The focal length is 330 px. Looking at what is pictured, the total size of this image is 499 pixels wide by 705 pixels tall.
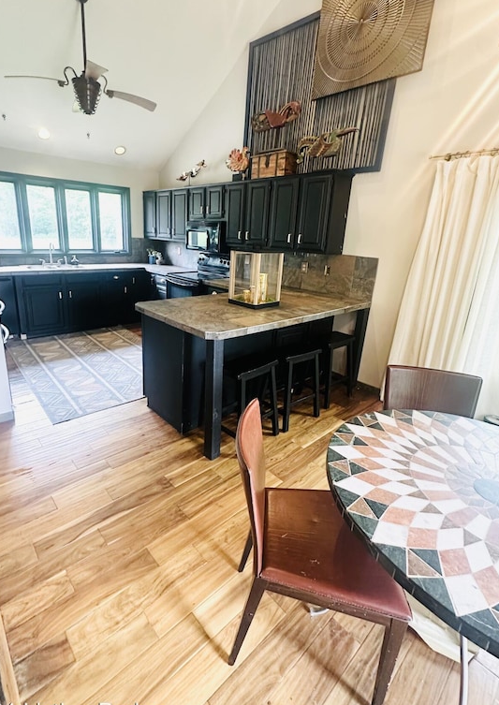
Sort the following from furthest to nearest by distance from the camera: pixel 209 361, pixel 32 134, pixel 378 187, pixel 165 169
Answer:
pixel 165 169, pixel 32 134, pixel 378 187, pixel 209 361

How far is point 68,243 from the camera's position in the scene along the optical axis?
16.5 ft

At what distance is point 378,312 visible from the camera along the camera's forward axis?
10.6 ft

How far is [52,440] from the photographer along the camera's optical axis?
97.2 inches

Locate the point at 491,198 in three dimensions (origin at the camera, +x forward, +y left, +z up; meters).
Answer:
(2.31, -1.73, 1.12)

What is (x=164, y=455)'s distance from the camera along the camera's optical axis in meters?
2.36

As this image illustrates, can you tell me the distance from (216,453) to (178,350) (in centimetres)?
77

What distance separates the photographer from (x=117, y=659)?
1.30 m

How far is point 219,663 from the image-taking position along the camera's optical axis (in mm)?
1305

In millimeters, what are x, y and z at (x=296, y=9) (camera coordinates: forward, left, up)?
(3259, -499, 3679)

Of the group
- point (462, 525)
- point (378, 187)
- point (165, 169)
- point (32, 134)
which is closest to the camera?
point (462, 525)

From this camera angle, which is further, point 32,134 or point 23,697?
point 32,134

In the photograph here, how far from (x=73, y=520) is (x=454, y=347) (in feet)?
9.45

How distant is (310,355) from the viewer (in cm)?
274

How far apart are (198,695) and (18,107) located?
5248 mm

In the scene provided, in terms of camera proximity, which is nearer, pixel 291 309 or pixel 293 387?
pixel 291 309

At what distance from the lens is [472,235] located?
248 centimetres

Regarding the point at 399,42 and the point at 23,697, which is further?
the point at 399,42

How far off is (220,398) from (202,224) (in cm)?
317

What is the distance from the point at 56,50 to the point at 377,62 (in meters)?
3.02

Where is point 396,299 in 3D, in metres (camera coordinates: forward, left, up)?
(3.09, -1.37, 0.52)

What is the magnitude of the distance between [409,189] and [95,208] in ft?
15.3

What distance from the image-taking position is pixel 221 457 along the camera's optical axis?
2.39m
